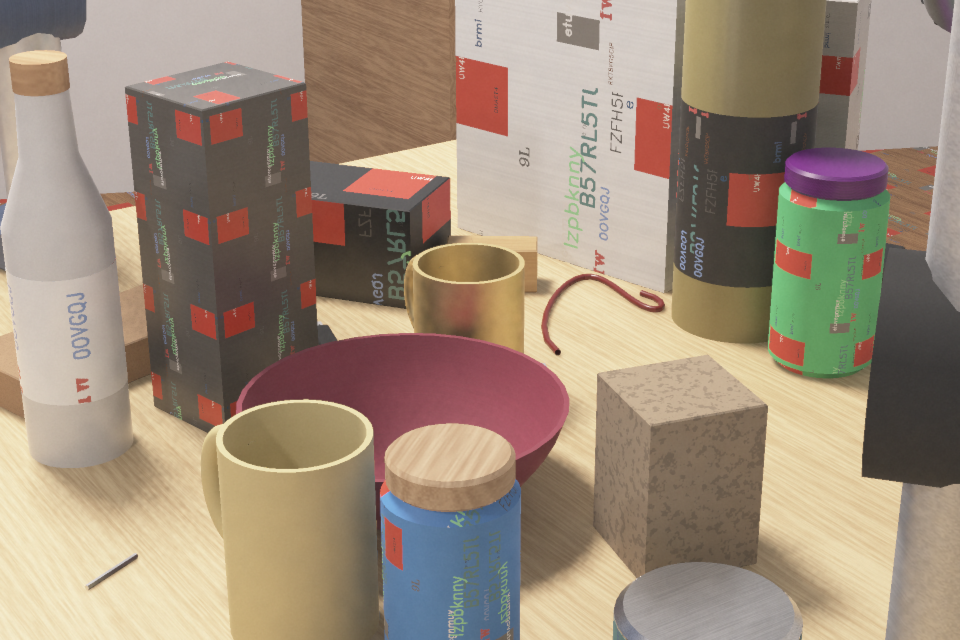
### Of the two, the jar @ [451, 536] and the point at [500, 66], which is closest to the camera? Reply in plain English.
Of the jar @ [451, 536] and the point at [500, 66], the camera is closer to the jar @ [451, 536].

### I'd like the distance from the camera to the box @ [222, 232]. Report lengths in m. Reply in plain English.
The box @ [222, 232] appears at a camera distance of 0.925 m.

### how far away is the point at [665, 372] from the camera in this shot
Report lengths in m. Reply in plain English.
From where the picture was taken, the point at [665, 372] is about 0.845 m away.

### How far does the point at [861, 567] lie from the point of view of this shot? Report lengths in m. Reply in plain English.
The distance from the camera to the point at [861, 567] comes out to 0.846 m.

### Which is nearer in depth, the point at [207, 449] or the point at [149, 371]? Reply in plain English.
Between the point at [207, 449] and the point at [149, 371], the lens is nearest to the point at [207, 449].

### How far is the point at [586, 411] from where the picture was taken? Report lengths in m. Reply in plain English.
The depth of the point at [586, 411] is 1.008 m.

